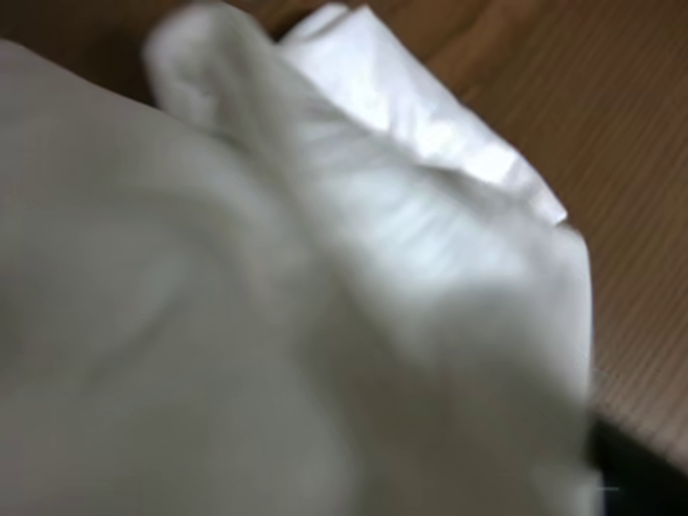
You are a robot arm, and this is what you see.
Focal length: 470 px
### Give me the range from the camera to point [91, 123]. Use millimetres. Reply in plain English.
Somewhere near 166 mm.

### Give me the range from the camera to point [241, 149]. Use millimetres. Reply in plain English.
Somewhere near 166 mm.

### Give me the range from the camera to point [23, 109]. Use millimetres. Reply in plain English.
Somewhere near 167 mm.

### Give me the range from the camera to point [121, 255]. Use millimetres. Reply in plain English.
Somewhere near 161 mm.

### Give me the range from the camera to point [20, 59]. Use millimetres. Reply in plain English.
Somewhere near 178 mm.

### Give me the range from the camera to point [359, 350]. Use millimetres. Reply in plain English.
Somewhere near 162 mm.

